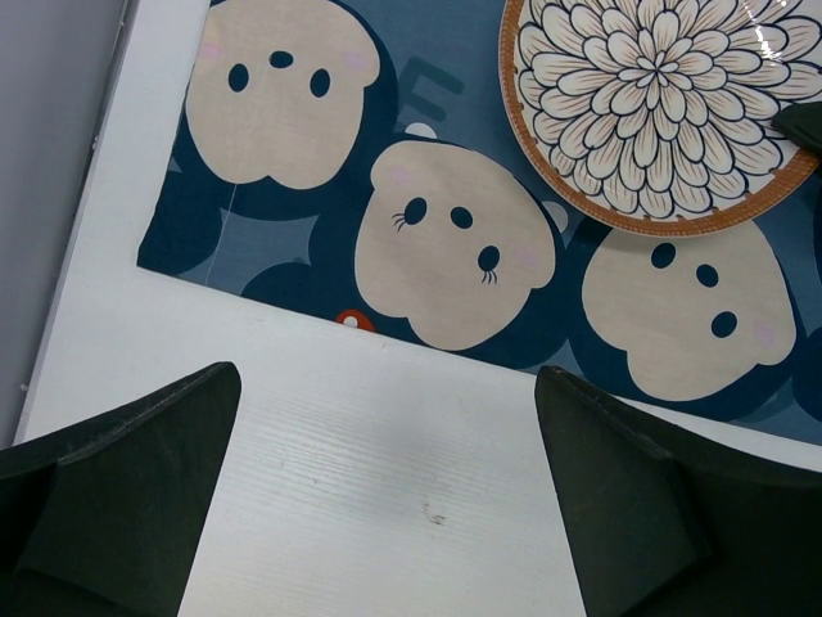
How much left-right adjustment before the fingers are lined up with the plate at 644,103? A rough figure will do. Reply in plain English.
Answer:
Roughly 16 centimeters to the right.
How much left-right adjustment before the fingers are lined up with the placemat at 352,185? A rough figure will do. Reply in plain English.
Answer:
Roughly 3 centimeters to the left.
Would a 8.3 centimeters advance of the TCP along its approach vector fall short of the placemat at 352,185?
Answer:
yes
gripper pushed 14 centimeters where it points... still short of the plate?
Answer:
yes
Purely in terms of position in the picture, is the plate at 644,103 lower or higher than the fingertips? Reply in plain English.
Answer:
The plate at 644,103 is higher in the picture.
